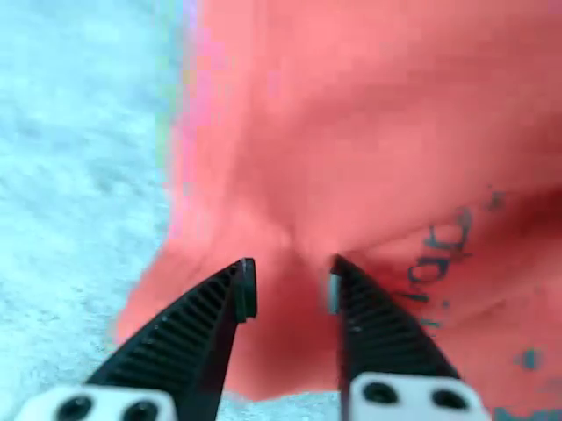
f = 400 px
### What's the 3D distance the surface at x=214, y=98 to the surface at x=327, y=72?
Approximately 1.5 inches.

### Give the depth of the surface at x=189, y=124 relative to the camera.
I'd say 5.3 inches.

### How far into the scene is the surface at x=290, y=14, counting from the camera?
The camera is 4.5 inches from the surface at x=290, y=14.

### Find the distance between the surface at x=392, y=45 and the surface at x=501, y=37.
That's roughly 1.1 inches.

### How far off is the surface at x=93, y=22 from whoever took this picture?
Depth: 4.8 inches.

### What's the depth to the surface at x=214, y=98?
Depth: 5.1 inches.

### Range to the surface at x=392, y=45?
Approximately 4.4 inches.

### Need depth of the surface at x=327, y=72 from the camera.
It's roughly 4.7 inches from the lens.

